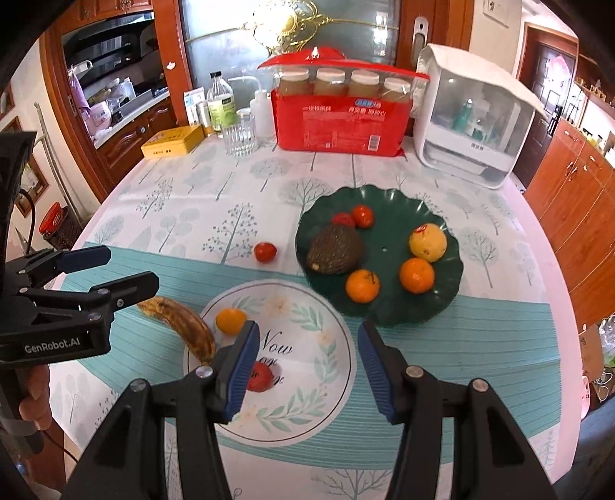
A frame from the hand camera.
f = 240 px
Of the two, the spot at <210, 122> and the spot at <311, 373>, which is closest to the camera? spot at <311, 373>
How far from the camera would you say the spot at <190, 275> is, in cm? 30.7
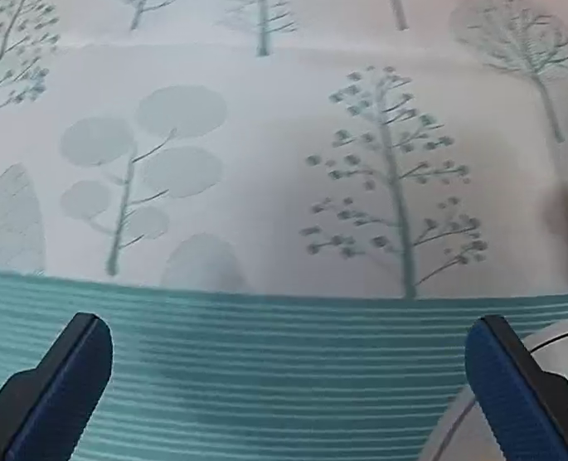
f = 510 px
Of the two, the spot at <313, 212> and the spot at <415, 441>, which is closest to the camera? spot at <415, 441>
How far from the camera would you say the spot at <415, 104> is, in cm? 25.3
